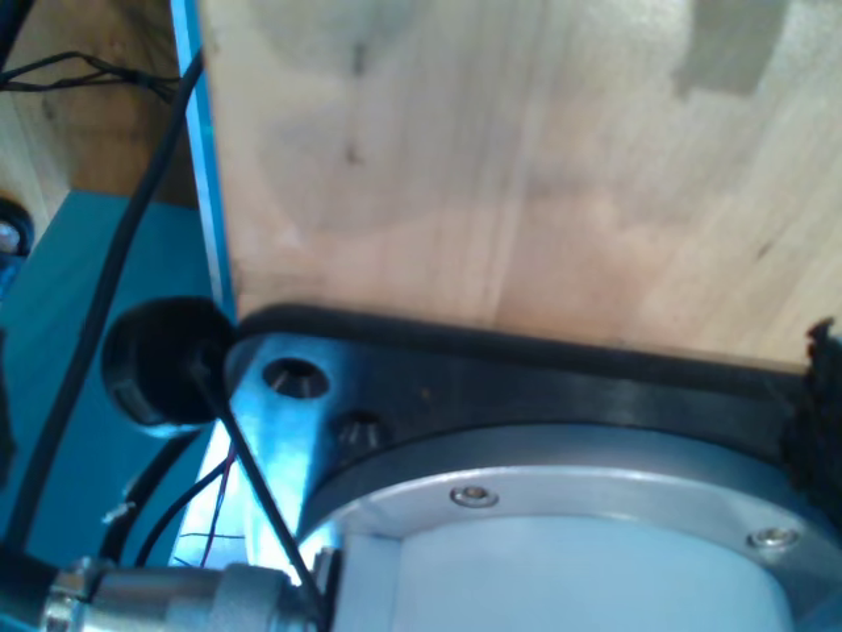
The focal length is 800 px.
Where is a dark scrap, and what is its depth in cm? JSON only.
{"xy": [824, 395], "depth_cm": 12.6}
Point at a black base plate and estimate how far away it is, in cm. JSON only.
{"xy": [528, 375], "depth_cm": 13.2}
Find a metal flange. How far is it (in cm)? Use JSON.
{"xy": [553, 491], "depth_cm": 13.9}
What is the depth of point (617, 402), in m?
0.134
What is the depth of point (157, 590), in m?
0.150
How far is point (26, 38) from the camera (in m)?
1.015
